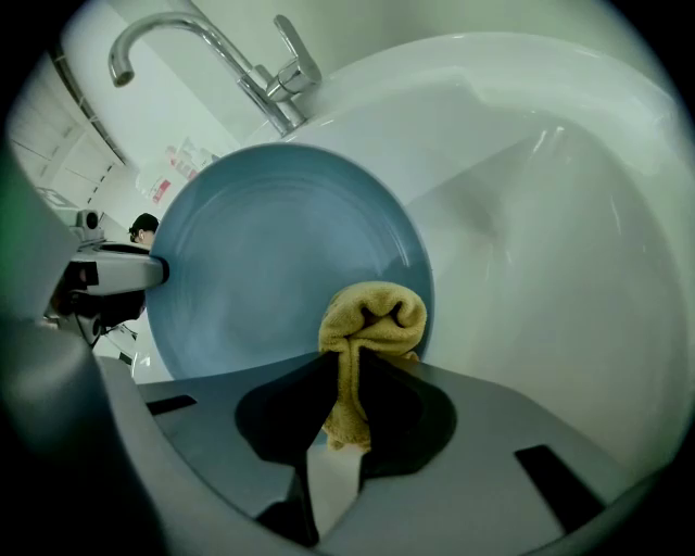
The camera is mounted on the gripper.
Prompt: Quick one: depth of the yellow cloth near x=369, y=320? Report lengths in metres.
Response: about 0.101 metres

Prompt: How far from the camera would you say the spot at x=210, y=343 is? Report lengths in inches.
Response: about 5.0 inches

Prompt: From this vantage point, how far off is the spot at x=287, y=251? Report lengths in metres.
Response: about 0.131 metres

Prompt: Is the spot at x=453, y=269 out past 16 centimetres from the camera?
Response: no

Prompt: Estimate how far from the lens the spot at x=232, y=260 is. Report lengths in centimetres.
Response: about 12.9 centimetres

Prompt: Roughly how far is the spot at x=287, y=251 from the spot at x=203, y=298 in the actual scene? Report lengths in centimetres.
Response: about 9.8 centimetres

